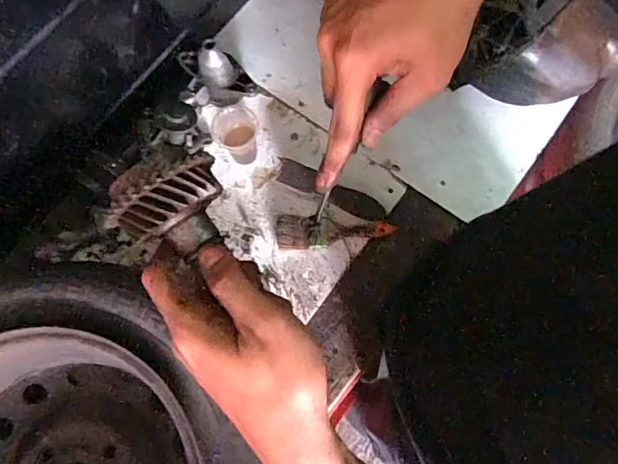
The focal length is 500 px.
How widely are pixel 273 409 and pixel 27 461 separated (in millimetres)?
569

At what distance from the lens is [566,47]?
0.659 m

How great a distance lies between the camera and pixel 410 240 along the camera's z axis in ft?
2.517

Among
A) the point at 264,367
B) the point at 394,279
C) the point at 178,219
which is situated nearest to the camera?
the point at 264,367

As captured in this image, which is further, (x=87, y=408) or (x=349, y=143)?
(x=87, y=408)

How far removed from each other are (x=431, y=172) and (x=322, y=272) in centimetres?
23.4

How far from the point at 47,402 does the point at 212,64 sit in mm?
530

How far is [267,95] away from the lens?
2.795ft

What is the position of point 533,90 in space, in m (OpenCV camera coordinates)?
(0.318, -0.200, 0.700)

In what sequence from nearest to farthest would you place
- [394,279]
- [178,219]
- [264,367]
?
1. [264,367]
2. [178,219]
3. [394,279]

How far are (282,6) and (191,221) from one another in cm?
68.7

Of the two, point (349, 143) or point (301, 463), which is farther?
point (349, 143)

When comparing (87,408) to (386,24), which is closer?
(386,24)

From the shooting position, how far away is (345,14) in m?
0.294

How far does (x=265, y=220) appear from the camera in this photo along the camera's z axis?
0.794m

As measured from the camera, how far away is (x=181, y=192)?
28.0cm

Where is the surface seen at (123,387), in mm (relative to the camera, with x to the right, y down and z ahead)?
(-252, 211, 700)

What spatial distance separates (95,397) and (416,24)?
0.640 meters

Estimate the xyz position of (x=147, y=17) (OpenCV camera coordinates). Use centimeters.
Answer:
(-25.3, -33.7, 80.7)

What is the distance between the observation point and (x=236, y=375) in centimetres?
26.4

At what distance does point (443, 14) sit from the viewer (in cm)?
27.8

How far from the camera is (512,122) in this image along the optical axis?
797mm

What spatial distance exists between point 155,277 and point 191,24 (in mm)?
672
